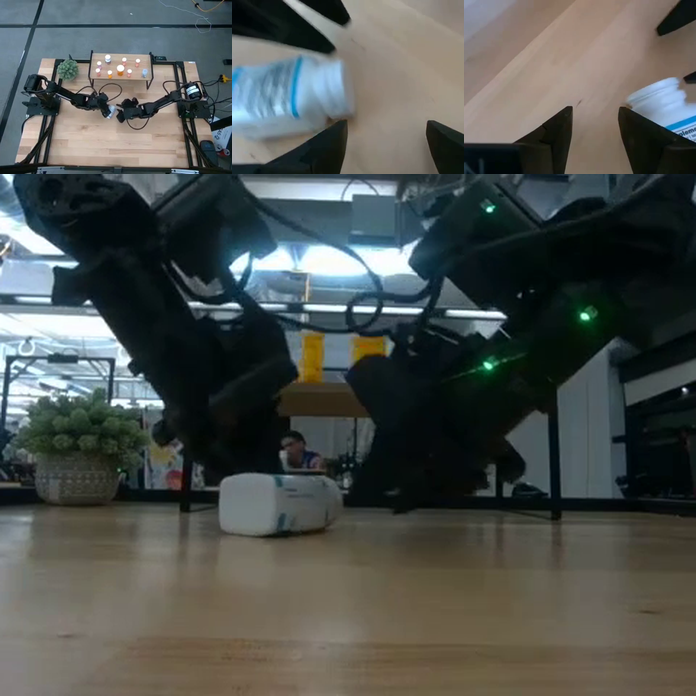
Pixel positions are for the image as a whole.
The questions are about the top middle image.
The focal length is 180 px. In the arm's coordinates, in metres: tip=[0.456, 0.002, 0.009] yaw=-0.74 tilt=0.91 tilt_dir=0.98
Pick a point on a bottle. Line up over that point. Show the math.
Bottle: pixel (281, 102)
Spot straight below the gripper: (391, 136)
Gap right in the picture ≈ -0.061 m
Gap up in the picture ≈ 0.011 m
Picture right, in the arm's axes = (cos(yaw), sin(yaw)) = (cos(-0.74), sin(-0.74)) = (0.738, -0.674)
Picture up, in the arm's axes = (-sin(yaw), cos(yaw)) = (0.674, 0.738)
Move = gap right · picture right + gap up · picture up = -0.061 · (0.738, -0.674) + 0.011 · (0.674, 0.738) = (-0.038, 0.049) m
New position = tip + move = (0.456, 0.002) + (-0.038, 0.049) = (0.418, 0.051) m
Length of the move = √((-0.038)² + 0.049²) = 0.062 m
Lined up already (within 0.02 m)? 0.062 ≥ 0.02, so no
